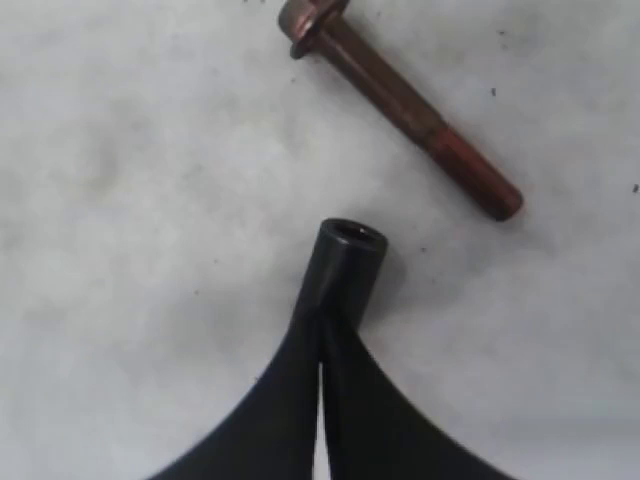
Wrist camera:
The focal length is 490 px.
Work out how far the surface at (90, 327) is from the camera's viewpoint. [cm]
14 cm
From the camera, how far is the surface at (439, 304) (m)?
0.13 m
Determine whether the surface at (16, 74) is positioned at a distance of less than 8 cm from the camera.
no
